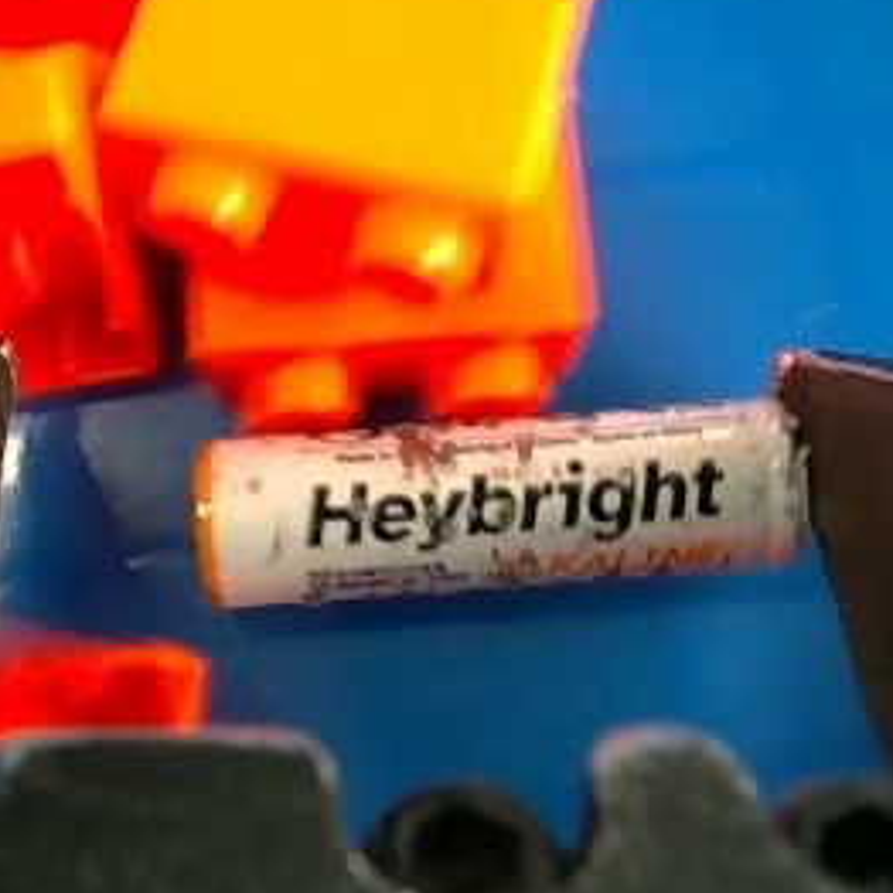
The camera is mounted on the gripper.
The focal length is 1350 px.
What's the minimum gripper opening that fits around the slim silver-grey battery, in cm?
=> 1.2cm.
How far off is the slim silver-grey battery from whoever took this picture, in cm?
=> 10.2cm.
How long is the slim silver-grey battery physically, in cm?
=> 4.7cm.
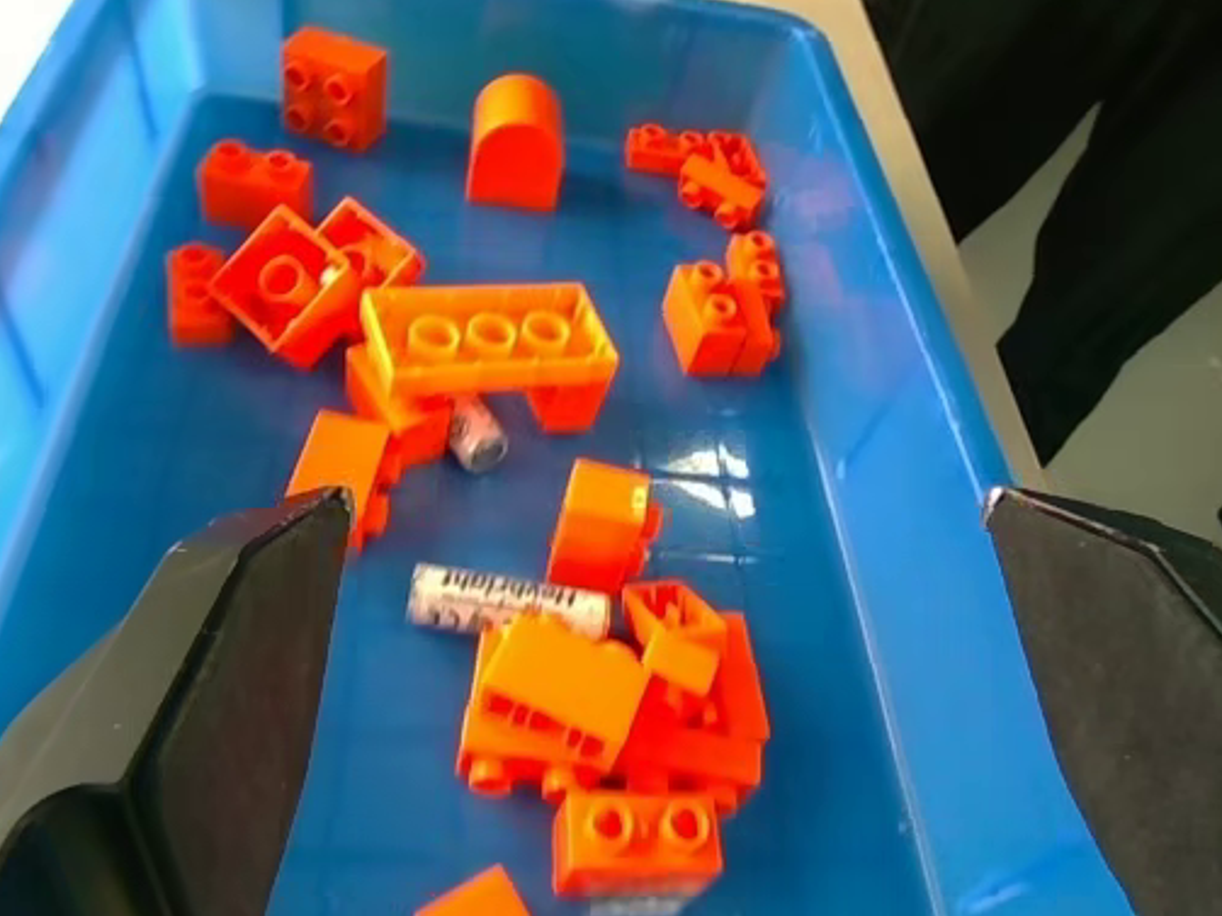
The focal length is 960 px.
What's the minimum gripper opening that fits around the orange brick at (620, 844), in cm?
=> 1.9cm.
How far off is the AA battery at (453, 601) from whoever took this picture, in cm?
=> 20.9cm.
How long is the orange brick at (620, 844) physically, in cm?
=> 3.2cm.
